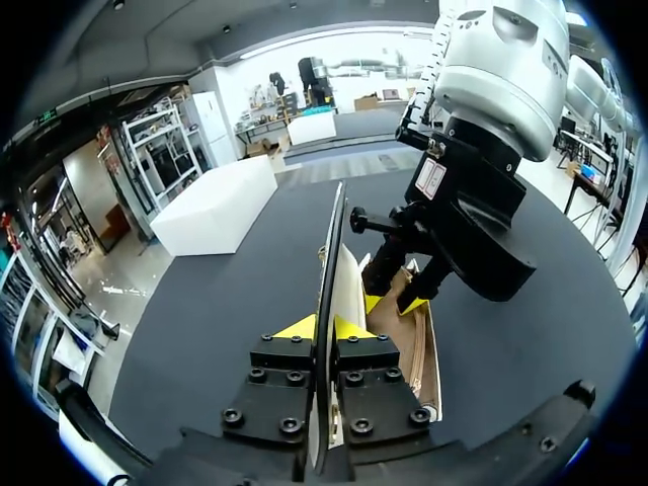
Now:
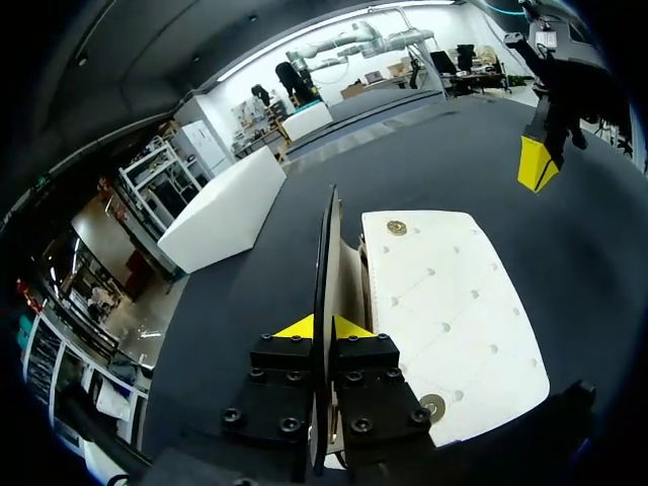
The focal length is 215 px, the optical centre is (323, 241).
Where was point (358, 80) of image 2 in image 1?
[375, 93]
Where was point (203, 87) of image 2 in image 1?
[224, 59]
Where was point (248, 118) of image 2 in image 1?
[258, 102]
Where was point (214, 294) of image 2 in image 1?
[195, 284]
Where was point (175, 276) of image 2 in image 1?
[150, 240]
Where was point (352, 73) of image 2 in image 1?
[371, 85]
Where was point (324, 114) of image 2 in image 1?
[329, 126]
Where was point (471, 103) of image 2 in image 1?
hidden
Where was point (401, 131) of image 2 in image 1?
[392, 173]
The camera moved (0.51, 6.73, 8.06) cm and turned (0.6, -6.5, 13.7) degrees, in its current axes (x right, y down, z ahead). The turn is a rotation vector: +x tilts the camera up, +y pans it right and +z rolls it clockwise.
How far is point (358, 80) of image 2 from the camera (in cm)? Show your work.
In image 1: (375, 93)
Lens distortion: too large to triangulate
Depth ≈ 366.9 cm
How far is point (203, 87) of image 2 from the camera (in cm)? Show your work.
In image 1: (224, 59)
Lens distortion: too large to triangulate
Depth ≈ 368.4 cm
